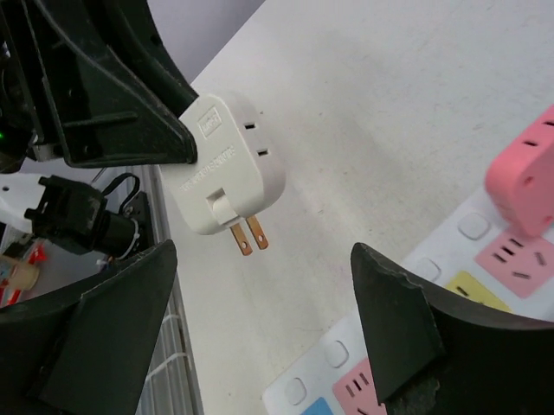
(1) How much farther forward along the gripper's axis is the power strip at (499, 268) than the fingertips? Report lengths in centimetres. Reply in plain English.
Solution: The approach-axis offset between the TCP and the power strip at (499, 268) is 1.9 cm.
(2) Work out how far the plug at (235, 181) is from the camera's viewpoint. Report lengths in centimetres. Reply in plain English.
Solution: From the lens, the plug at (235, 181) is about 15.0 cm away.
(3) What's the sideways correction so the jaws line up with the power strip at (499, 268)? Report lengths in centimetres. Reply in plain English.
Solution: The side-to-side move that centers the gripper on the power strip at (499, 268) is 13.7 cm to the right.
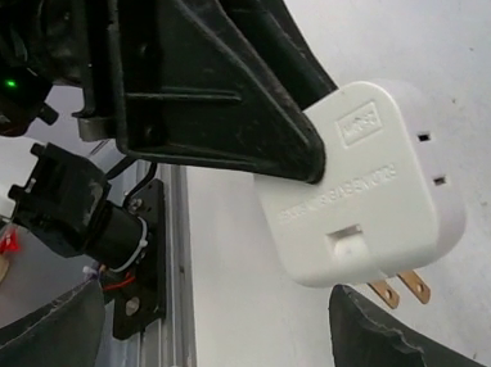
(4) How much farther forward along the gripper's axis is the plug than the fingertips? Report lengths in centimetres. Reply in plain English.
Solution: The approach-axis offset between the TCP and the plug is 1.5 cm.
(5) What's the sideways correction so the jaws line up with the plug? Report lengths in centimetres. Reply in plain English.
Solution: The side-to-side move that centers the gripper on the plug is 4.8 cm to the right.
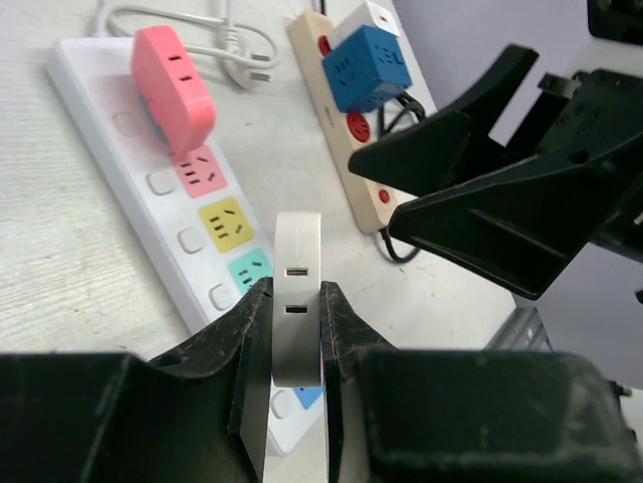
(6) How much farther forward along the gripper's axis is the pink rectangular plug block at (171, 85) than the fingertips? Report lengths in centimetres. Reply in plain English.
Solution: The approach-axis offset between the TCP and the pink rectangular plug block at (171, 85) is 12.3 cm.
(7) What's the sideways correction so the jaws line up with the beige power strip at (374, 201)? Report lengths in centimetres. Reply in plain English.
Solution: The side-to-side move that centers the gripper on the beige power strip at (374, 201) is 6.6 cm to the right.
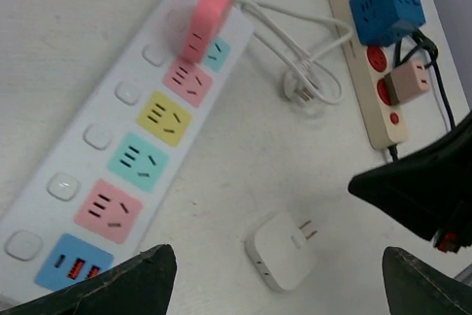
(8) How much farther forward along the gripper's axis is the beige power strip at (368, 62) than the fingertips? Report lengths in centimetres. Reply in plain English.
Solution: The approach-axis offset between the TCP and the beige power strip at (368, 62) is 36.2 cm.
(9) What's the sideways correction so the jaws line up with the beige power strip at (368, 62)? Report lengths in centimetres. Reply in plain English.
Solution: The side-to-side move that centers the gripper on the beige power strip at (368, 62) is 9.9 cm to the right.
